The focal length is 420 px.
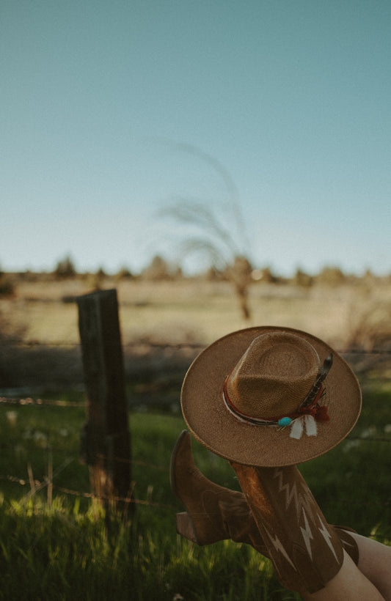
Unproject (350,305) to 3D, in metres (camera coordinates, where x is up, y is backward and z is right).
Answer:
(-0.11, -9.34, 3.48)

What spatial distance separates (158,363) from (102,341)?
22.4 ft

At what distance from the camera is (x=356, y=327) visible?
9.23 meters

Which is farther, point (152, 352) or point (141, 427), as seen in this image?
point (152, 352)

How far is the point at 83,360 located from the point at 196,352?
23.3ft

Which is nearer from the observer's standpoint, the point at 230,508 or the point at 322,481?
the point at 230,508

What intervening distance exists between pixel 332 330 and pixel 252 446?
28.8 feet

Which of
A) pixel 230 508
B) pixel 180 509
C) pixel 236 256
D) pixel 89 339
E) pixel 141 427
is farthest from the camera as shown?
pixel 236 256

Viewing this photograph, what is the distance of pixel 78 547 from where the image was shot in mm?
2148

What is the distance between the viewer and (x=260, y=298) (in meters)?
15.8

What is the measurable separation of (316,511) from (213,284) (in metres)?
13.0

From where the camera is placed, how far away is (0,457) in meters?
3.80

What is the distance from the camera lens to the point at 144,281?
60.6 feet

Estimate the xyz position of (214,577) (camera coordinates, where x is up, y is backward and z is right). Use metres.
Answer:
(-1.30, -1.94, 0.09)

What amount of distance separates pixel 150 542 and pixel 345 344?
8.16 metres

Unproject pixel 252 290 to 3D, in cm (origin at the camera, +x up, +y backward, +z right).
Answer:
(33, -1375, 190)

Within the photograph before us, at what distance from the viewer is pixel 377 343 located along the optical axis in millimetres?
9023

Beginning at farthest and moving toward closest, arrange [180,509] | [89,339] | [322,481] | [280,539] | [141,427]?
1. [141,427]
2. [322,481]
3. [180,509]
4. [89,339]
5. [280,539]

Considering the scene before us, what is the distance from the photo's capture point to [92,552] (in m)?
2.11

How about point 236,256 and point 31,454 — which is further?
point 236,256

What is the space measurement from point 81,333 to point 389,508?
2390mm

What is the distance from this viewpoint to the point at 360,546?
1.54 m

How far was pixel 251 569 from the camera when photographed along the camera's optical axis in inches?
75.5
